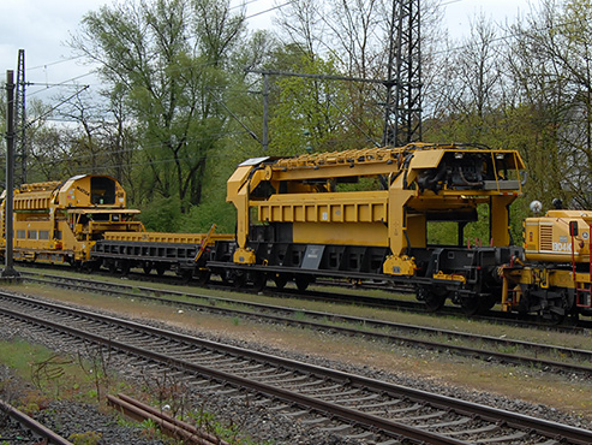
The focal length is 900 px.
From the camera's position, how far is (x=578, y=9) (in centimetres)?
2529

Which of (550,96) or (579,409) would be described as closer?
(579,409)

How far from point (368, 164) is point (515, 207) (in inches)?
352

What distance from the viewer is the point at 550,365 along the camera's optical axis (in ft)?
39.0

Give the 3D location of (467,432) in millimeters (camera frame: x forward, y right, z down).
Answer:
(8636, 1669, 2045)

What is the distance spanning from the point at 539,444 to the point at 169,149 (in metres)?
42.3

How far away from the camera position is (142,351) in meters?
14.0

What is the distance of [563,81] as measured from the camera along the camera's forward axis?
1096 inches

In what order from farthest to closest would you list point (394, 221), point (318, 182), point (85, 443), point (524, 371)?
point (318, 182) > point (394, 221) > point (524, 371) > point (85, 443)

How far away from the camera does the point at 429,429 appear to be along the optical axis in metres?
8.74

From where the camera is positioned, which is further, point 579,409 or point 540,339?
point 540,339

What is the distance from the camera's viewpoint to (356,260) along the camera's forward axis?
2202cm

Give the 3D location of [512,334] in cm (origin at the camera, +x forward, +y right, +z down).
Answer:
(1524, 373, 195)

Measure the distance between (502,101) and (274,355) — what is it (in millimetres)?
20578

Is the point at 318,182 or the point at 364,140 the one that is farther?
the point at 364,140

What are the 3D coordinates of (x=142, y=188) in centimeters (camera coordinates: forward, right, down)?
(5243, -853, -193)

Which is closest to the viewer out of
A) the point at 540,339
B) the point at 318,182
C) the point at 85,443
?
the point at 85,443

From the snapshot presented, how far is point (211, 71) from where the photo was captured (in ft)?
156

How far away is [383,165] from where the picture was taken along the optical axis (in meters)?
20.5

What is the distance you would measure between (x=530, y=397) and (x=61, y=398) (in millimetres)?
5485

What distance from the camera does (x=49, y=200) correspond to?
120 ft

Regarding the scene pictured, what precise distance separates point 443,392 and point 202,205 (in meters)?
35.8

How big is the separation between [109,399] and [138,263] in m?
22.9
